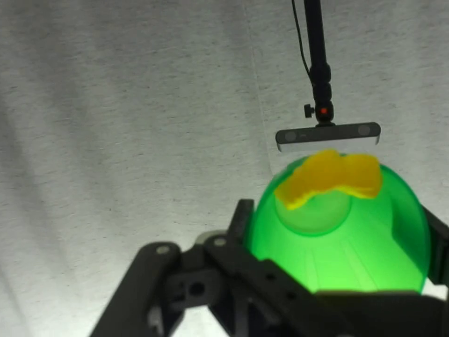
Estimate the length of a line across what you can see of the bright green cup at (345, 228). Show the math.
Real span ≈ 7.1 cm
Edge pixels: (251, 219), (429, 236)
Span in the image = √((429 - 251)² + (236 - 219)²) = 179 px
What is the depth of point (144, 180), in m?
1.140
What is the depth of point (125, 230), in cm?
122.2
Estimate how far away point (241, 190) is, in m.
1.112
